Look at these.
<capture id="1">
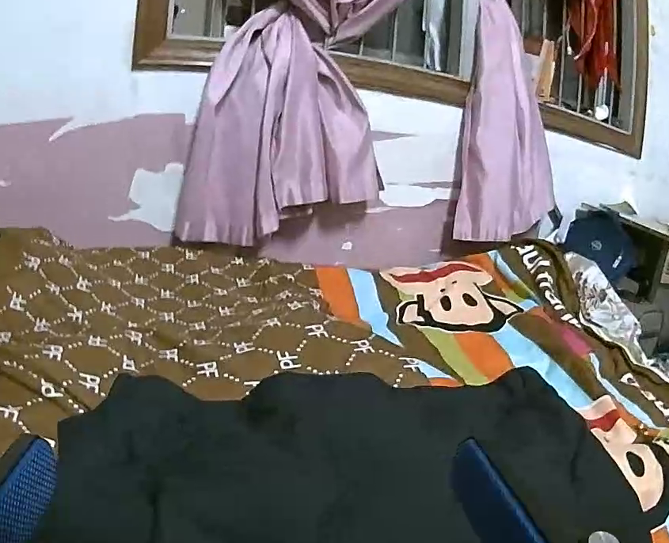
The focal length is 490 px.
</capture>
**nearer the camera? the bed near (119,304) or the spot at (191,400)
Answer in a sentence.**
Out of the bed near (119,304) and the spot at (191,400), closest to the camera is the spot at (191,400).

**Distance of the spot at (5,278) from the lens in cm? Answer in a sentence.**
Looking through the camera, the spot at (5,278) is about 68.9 cm away.

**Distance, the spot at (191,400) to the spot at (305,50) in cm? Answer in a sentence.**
The real-world distance between the spot at (191,400) and the spot at (305,50) is approximately 92.3 cm.

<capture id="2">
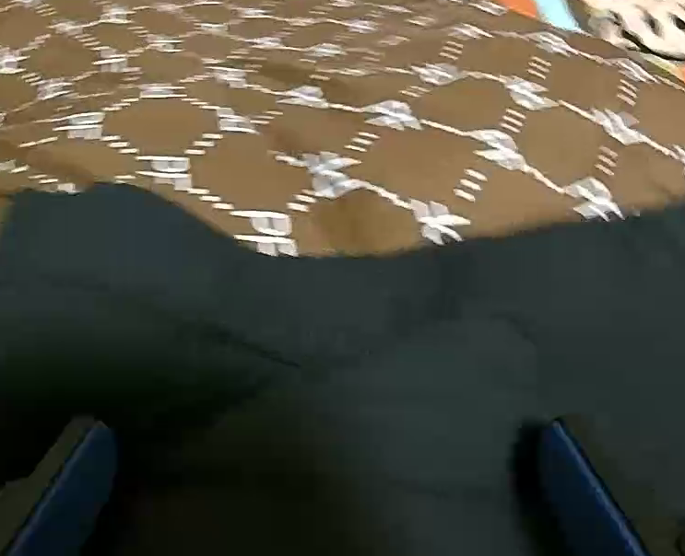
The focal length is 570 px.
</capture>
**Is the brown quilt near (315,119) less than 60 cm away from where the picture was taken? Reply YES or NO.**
YES

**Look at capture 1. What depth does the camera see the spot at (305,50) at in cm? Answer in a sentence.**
Relative to the camera, the spot at (305,50) sits at a depth of 106.8 cm.

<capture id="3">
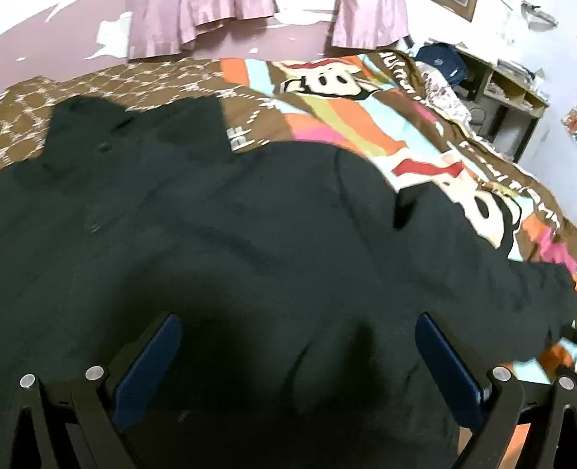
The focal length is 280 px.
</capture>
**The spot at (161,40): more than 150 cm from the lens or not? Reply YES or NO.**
NO

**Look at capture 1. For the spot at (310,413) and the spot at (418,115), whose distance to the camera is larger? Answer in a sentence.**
Looking at the spot at (310,413) and the spot at (418,115), the one further back is the spot at (418,115).

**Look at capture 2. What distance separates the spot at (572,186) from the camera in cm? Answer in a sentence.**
In camera coordinates, the spot at (572,186) has a depth of 33.1 cm.

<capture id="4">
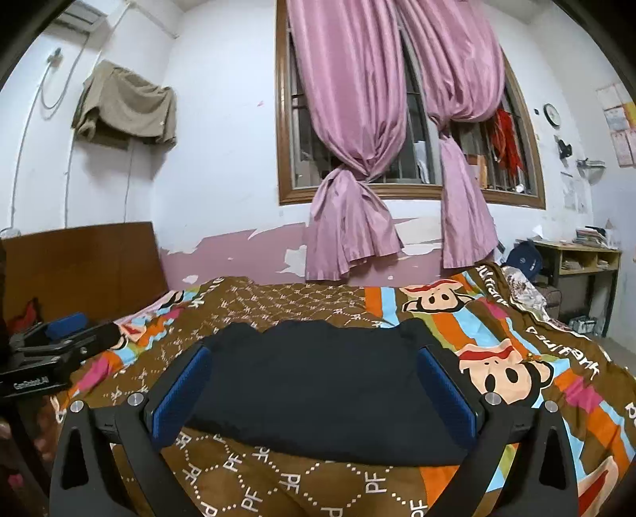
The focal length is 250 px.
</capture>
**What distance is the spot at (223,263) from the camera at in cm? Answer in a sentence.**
The spot at (223,263) lies at roughly 136.7 cm from the camera.

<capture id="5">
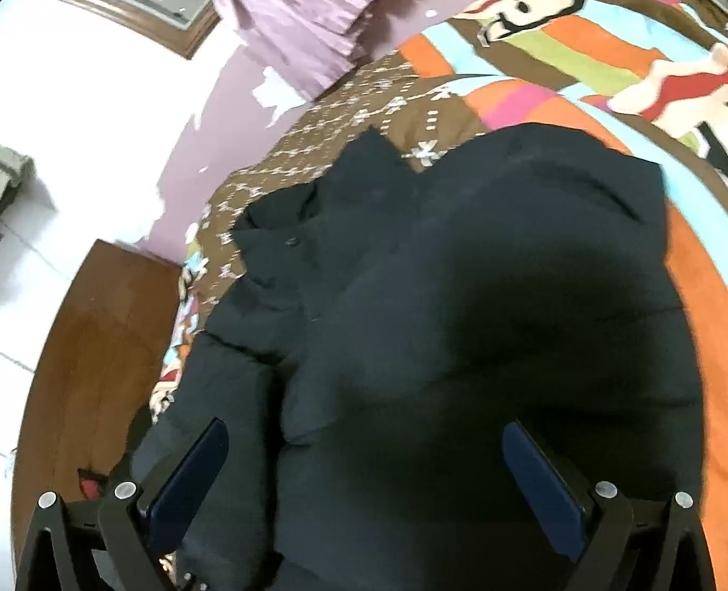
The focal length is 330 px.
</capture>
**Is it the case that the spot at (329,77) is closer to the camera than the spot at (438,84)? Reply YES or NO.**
NO

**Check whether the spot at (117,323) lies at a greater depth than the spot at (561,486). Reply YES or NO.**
YES

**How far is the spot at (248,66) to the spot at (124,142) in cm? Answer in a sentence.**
The spot at (248,66) and the spot at (124,142) are 53.1 cm apart.

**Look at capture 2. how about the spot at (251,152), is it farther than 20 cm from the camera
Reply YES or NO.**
YES

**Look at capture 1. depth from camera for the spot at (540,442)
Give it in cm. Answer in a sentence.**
Measured from the camera, the spot at (540,442) is 40.6 cm away.

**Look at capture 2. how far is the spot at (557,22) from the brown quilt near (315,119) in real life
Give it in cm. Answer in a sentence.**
Measured in 3D, the distance from the brown quilt near (315,119) to the spot at (557,22) is 49.0 cm.

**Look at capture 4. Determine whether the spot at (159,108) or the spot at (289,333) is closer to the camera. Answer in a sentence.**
From the camera's viewpoint, the closer of the spot at (159,108) and the spot at (289,333) is the spot at (289,333).

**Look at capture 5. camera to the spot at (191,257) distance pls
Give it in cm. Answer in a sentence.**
In camera coordinates, the spot at (191,257) has a depth of 95.4 cm.

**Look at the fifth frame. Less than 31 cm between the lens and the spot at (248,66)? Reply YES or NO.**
NO

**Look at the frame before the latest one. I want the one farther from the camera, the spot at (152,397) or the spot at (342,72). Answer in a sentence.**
Of the spot at (152,397) and the spot at (342,72), the more remote from the camera is the spot at (342,72).

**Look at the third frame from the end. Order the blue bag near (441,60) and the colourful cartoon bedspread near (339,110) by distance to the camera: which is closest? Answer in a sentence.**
Between the colourful cartoon bedspread near (339,110) and the blue bag near (441,60), the nearer to the camera turns out to be the colourful cartoon bedspread.

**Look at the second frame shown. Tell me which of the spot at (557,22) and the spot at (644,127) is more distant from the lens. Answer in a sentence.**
Between the spot at (557,22) and the spot at (644,127), the one lying at greater depth is the spot at (557,22).

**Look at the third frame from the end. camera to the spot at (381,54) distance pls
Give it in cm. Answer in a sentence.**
Along the camera's viewing axis, the spot at (381,54) is 85.2 cm out.

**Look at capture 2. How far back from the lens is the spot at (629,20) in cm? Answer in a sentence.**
Judging by eye, the spot at (629,20) is 72.9 cm from the camera.

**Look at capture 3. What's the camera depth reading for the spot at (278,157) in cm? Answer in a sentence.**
The spot at (278,157) lies at roughly 24.4 cm from the camera.

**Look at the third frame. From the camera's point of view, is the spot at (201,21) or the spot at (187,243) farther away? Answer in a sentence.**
Between the spot at (187,243) and the spot at (201,21), the more distant from the lens is the spot at (201,21).

